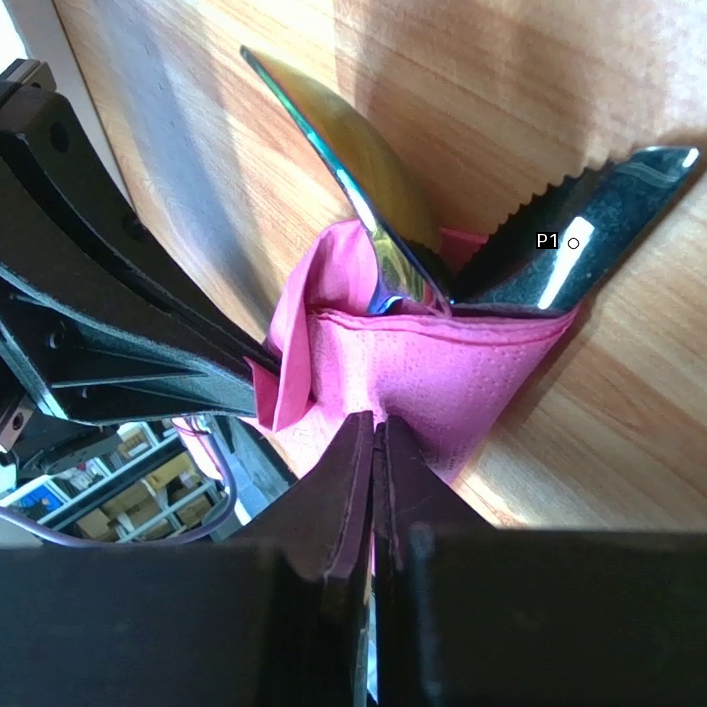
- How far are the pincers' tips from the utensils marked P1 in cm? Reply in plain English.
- About 8.4 cm from the utensils marked P1.
